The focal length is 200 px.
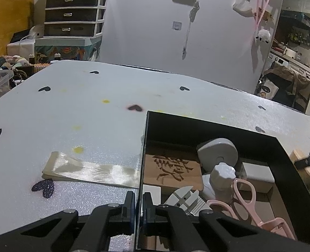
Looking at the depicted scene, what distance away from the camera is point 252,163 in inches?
10.30

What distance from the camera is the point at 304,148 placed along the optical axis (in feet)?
1.343

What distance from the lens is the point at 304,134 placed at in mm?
483

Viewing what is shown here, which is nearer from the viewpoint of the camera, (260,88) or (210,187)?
(210,187)

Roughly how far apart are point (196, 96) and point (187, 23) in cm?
87.5

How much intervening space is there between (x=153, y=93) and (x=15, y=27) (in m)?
1.134

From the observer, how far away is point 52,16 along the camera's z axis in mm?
932

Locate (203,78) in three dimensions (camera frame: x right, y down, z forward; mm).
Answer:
(328, -329, 1321)

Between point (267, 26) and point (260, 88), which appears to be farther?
point (260, 88)

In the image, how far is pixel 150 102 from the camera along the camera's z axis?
42.5cm

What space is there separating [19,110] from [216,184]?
1.173 ft

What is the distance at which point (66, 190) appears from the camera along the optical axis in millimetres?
203

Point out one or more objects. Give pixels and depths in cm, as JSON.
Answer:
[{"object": "carved board", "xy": [172, 168], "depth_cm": 23.5}]

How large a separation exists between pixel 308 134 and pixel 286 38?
3334 millimetres

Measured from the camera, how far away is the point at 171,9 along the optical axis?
111.3 cm

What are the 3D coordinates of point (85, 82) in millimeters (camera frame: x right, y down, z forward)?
(-168, -110, 467)

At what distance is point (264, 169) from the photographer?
0.254m

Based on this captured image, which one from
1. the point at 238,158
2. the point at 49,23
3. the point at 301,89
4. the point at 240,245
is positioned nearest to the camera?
the point at 240,245
